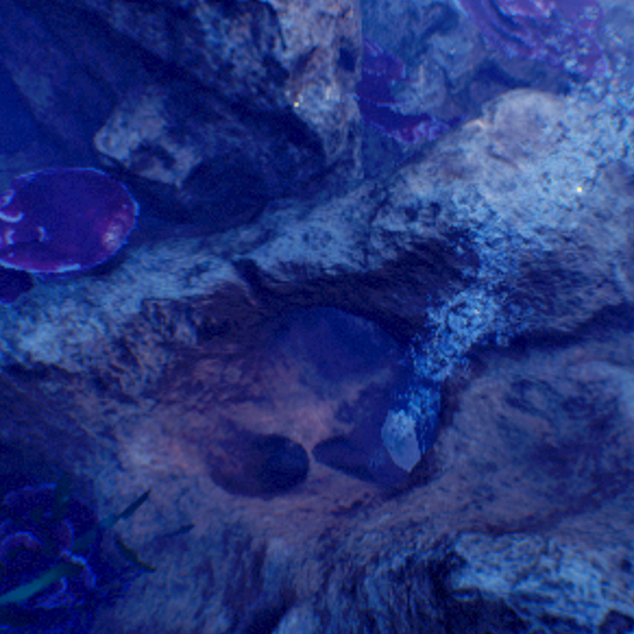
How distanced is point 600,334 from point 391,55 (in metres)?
2.95

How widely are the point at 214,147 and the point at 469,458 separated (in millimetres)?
2762

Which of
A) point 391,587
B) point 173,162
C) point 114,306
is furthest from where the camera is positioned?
point 173,162

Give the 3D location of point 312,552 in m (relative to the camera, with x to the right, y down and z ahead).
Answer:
(0.00, 1.37, 4.26)

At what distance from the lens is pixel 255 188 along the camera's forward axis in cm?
517

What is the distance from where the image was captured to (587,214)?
4334 mm

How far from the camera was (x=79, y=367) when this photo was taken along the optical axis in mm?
4630

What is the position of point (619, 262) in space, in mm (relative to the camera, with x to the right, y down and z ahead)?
(2073, -375, 4516)

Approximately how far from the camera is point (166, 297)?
4712 mm

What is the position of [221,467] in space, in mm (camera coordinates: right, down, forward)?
(-655, 1065, 5249)

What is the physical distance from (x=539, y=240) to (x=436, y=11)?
275 centimetres

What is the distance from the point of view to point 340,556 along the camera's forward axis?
4.08 m

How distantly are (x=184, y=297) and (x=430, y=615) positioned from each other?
8.10ft

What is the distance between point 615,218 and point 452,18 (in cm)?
252

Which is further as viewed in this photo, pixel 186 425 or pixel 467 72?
pixel 467 72

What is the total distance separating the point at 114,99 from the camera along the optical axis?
504 cm

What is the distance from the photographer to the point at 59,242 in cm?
470

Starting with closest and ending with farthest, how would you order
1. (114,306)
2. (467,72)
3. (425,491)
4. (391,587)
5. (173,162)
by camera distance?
(391,587) < (425,491) < (114,306) < (173,162) < (467,72)

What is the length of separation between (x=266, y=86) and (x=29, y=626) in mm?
3543

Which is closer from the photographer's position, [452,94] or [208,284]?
[208,284]

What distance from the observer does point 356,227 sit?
449cm

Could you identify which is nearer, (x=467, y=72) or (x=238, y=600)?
(x=238, y=600)

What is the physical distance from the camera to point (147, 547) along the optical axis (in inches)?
191
